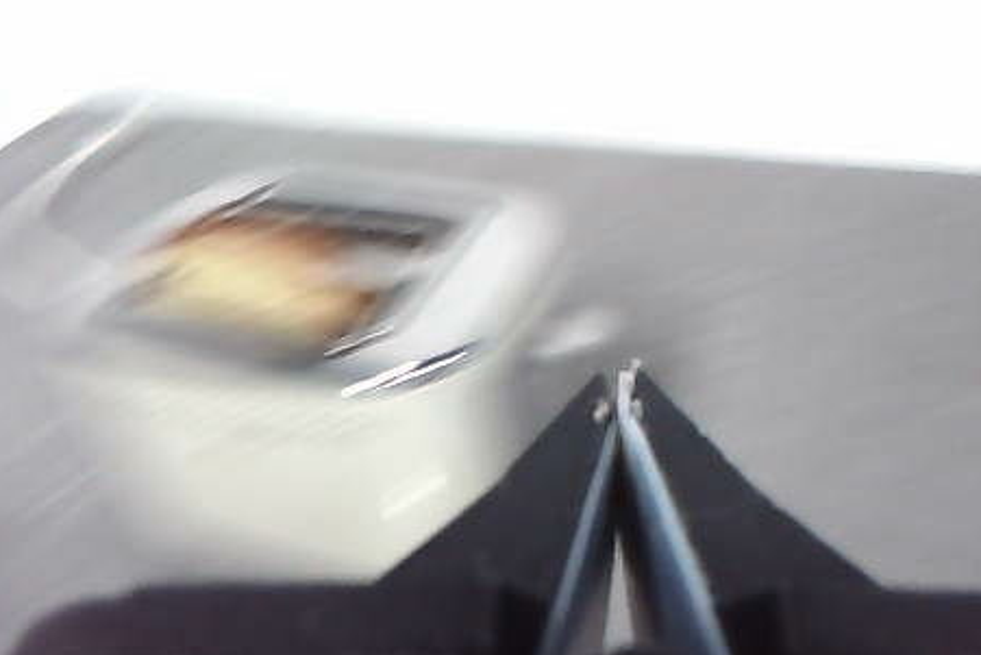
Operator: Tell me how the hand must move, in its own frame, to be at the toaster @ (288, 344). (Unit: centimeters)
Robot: 15.9 centimeters to the left / 15.9 centimeters down / 31.1 centimeters forward
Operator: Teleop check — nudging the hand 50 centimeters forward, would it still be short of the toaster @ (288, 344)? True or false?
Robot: False
